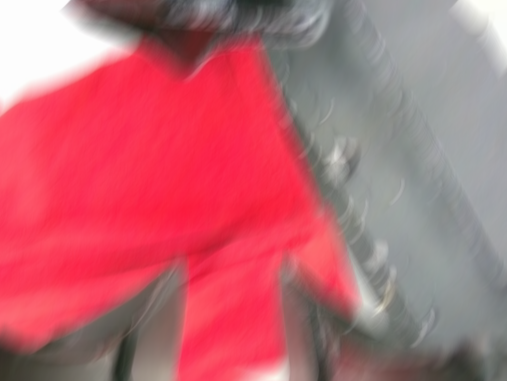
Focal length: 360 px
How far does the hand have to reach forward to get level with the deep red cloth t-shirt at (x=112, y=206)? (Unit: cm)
8.3 cm
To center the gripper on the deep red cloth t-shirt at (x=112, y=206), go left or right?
left
